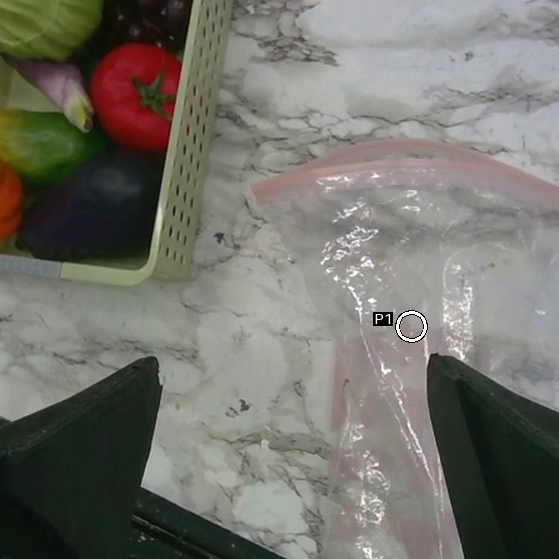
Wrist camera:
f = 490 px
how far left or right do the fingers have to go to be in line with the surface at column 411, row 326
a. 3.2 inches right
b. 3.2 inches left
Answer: a
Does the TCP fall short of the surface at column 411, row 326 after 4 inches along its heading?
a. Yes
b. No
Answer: a
